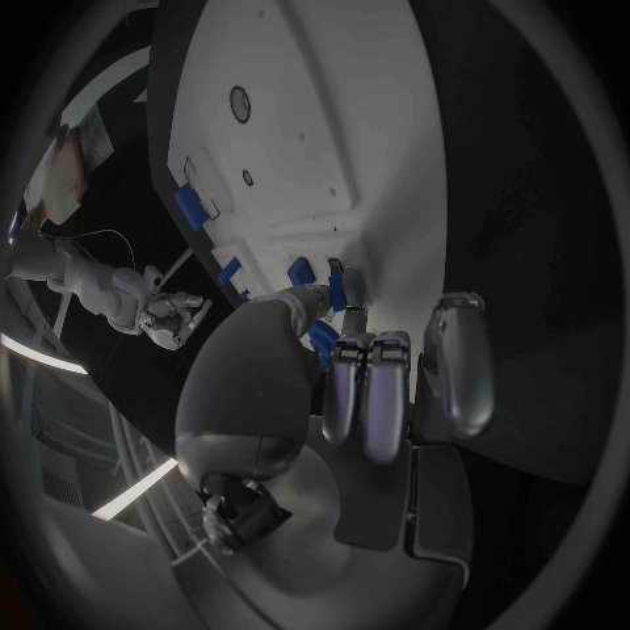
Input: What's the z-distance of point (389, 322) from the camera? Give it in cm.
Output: 15.4
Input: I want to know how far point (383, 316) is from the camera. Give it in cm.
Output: 15.4
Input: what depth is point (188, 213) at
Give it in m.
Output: 0.216
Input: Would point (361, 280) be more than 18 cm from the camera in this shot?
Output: no
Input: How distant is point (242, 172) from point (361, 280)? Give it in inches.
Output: 4.9
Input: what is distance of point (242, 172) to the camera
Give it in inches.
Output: 5.0
